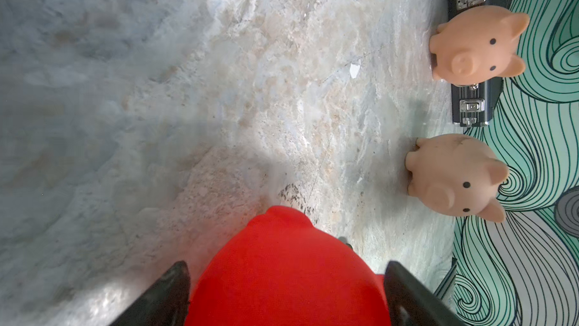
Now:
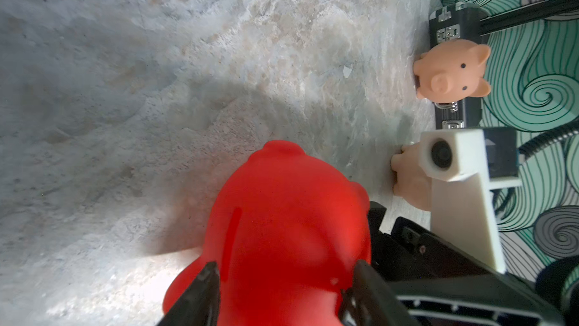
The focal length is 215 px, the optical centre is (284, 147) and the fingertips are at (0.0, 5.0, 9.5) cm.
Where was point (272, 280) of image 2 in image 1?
out of view
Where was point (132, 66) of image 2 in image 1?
[43, 149]
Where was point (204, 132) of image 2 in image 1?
[172, 204]
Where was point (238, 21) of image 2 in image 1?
[205, 39]
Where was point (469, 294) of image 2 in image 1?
out of view
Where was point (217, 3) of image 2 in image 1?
[168, 19]
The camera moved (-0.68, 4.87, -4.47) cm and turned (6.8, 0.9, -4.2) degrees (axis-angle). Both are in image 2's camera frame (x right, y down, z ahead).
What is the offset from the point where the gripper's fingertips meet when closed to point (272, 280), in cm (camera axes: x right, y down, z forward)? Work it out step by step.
Same point in image 1: out of view, so can't triangulate
Depth by eye: about 9.2 cm
Right of the camera: about -0.5 cm
Down from the camera: about 5.3 cm
From the fingertips = (right, down, depth) - fingertips = (-0.5, 5.3, 9.2) - (0.0, 5.0, 9.5) = (-0.5, 0.3, -0.3) cm
Between the fingers? yes
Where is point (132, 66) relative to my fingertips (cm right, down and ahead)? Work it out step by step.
Same point in image 1: (43, 149)
Lens distortion: small
With the camera's turn undone = (43, 149) rotated by (-6.8, -0.9, 4.2) degrees = (34, 157)
Disparity in x = 34 - 132 = -98 px
Pixels from centre = 34 - 284 = -250 px
Depth = (focal length * move right - pixels from centre * move ahead) / disparity = (215 * (-0.68) - (-250) * (-4.47)) / (-98) = (-146.2 - 1117.5) / (-98) = -1263.7 / (-98) = 12.9 cm
Right of the camera: about -9.1 cm
Down from the camera: about -4.6 cm
From the fingertips = (right, down, depth) - fingertips = (-9.1, -4.6, 12.9) - (0.0, 5.0, 9.5) = (-9.1, -9.6, 3.4) cm
Between the fingers? no
